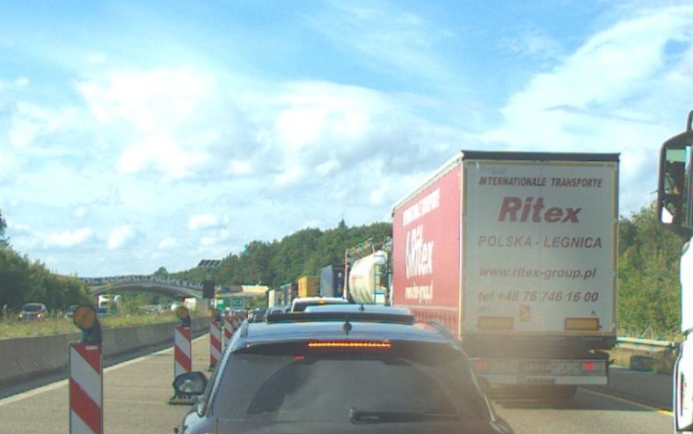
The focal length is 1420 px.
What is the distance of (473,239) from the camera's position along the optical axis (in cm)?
2254

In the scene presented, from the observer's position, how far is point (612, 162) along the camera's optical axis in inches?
900

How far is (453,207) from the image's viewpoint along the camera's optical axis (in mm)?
24088

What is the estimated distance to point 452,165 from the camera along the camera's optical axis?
24.5 meters

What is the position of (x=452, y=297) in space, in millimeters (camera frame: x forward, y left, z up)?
(24270, -1811, -1321)

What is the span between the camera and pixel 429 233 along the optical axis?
92.4ft

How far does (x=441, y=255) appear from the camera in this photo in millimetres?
25772

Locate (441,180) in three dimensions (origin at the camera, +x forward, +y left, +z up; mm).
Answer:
(26251, -1751, 627)

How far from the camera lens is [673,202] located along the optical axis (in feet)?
39.4

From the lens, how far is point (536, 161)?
22.8 meters

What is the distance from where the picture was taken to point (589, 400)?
24.7 m

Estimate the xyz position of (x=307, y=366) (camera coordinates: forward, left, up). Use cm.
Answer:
(642, 18, -65)
